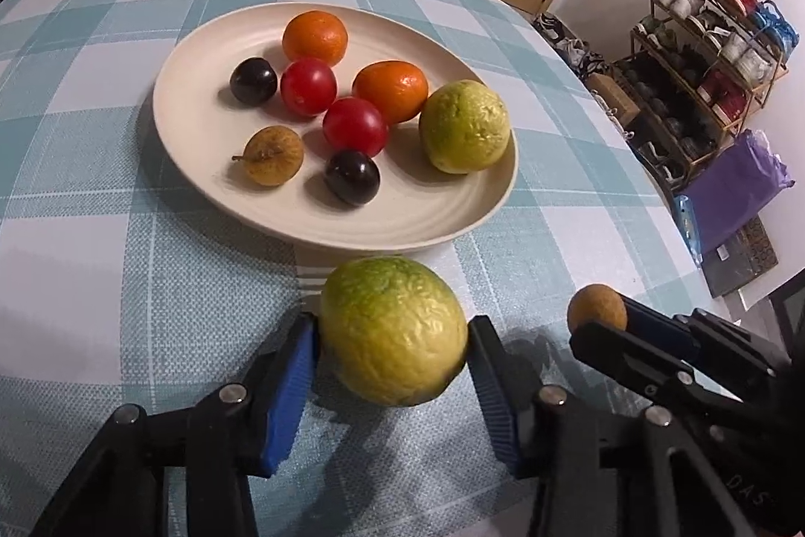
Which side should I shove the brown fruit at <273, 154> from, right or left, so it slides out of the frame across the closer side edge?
right
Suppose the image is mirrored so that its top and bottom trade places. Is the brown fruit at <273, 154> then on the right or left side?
left
